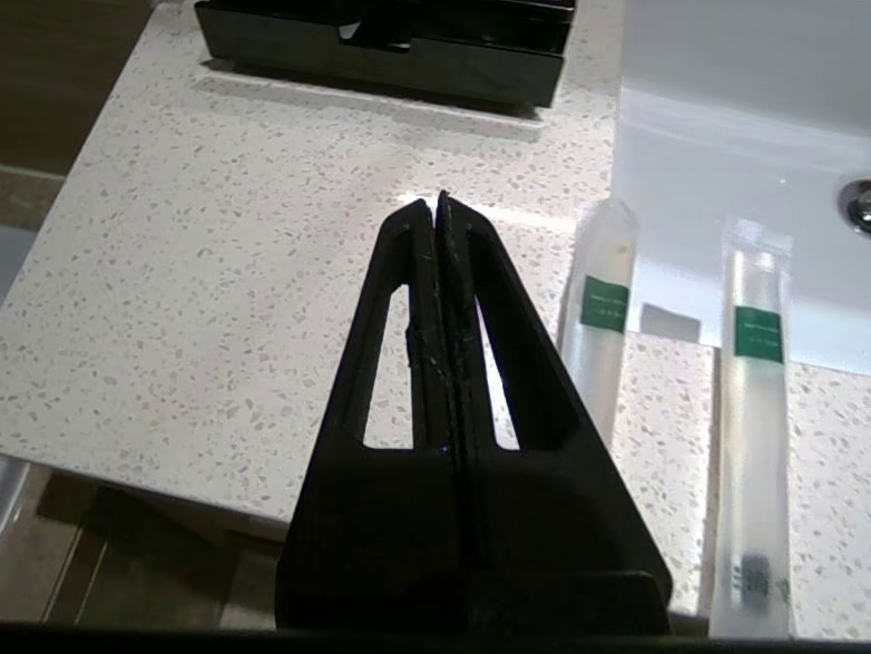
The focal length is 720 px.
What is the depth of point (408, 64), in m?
0.418
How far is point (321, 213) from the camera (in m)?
0.412
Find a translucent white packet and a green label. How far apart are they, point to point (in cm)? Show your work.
Translucent white packet: at (753, 518), depth ~ 31.1 cm
Green label: at (604, 295), depth ~ 37.1 cm
Gap across the image ~ 10.5 cm
Depth gap = 37.1 - 31.1 = 6.0 cm
Distance = sqrt(gap across the image**2 + depth gap**2) = sqrt(10.5**2 + 6.0**2) = 12.1 cm
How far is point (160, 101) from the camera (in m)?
0.454
